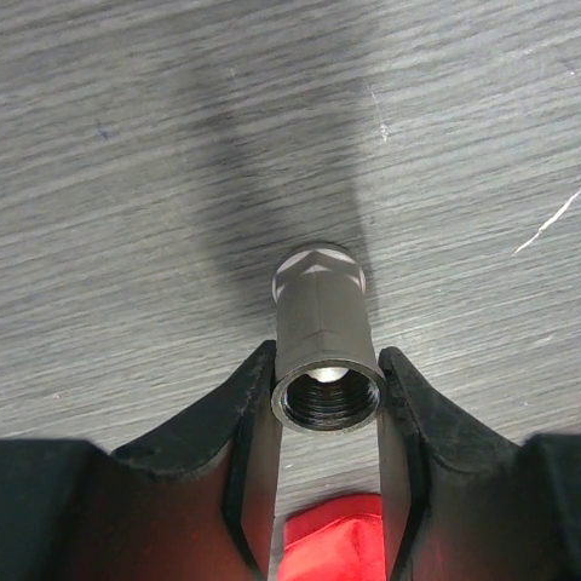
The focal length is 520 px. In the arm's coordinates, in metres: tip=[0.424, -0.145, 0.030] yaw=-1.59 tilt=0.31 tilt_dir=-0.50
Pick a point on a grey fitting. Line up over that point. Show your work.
Grey fitting: at (328, 390)
Where the gripper would land: (325, 356)
Offset right in the picture ~ -0.002 m
Offset up in the picture ~ 0.007 m (measured parallel to the ground, though from here the point appears below the landing spot)
Picture right, in the arm's axes = (cos(yaw), sin(yaw)) = (cos(-1.59), sin(-1.59)) = (-0.019, -1.000)
Picture up, in the arm's axes = (-sin(yaw), cos(yaw)) = (1.000, -0.019)
Move = offset right * picture right + offset up * picture up = -0.002 * (-0.019, -1.000) + 0.007 * (1.000, -0.019) = (0.007, 0.002) m
Target = tip + move = (0.424, -0.145) + (0.007, 0.002) = (0.431, -0.143) m
Distance to move = sqrt(0.007**2 + 0.002**2) = 0.007 m
Lined up to begin with (within 0.02 m)? 0.007 < 0.02, so yes
